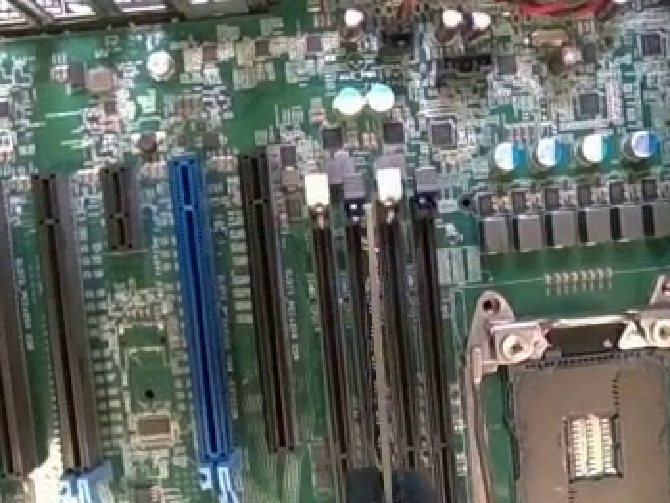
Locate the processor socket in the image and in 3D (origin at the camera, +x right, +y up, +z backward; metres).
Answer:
[588,436], at (0.080, -0.058, -0.235)

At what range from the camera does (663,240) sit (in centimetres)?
23.7

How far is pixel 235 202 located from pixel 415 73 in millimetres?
68

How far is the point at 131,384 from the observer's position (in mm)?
234

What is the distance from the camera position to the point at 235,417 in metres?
0.23

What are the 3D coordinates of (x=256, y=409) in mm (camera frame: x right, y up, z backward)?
(-25, -50, -234)

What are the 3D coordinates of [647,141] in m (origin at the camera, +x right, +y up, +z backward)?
(0.094, 0.033, -0.229)

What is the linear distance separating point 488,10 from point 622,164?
0.208ft

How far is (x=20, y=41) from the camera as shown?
0.23m

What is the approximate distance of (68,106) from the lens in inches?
9.16

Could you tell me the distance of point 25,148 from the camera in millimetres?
232

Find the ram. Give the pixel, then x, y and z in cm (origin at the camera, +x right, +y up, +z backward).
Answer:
(379,365), at (1.4, -3.5, -23.3)

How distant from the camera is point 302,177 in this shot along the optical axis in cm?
23.4

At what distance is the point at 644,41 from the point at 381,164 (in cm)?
9.1

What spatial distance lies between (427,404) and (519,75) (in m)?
0.10

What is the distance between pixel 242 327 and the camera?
9.21 inches
